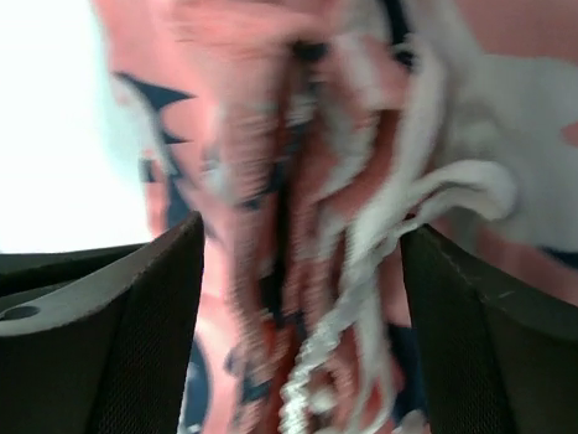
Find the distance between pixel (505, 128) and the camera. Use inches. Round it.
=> I'd estimate 4 in.
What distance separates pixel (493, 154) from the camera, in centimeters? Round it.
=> Approximately 12 cm.
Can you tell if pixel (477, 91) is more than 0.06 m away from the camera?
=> yes
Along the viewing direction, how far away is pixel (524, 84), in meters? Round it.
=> That's 0.10 m.
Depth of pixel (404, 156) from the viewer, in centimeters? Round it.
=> About 12 cm.
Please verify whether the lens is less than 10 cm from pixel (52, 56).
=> no
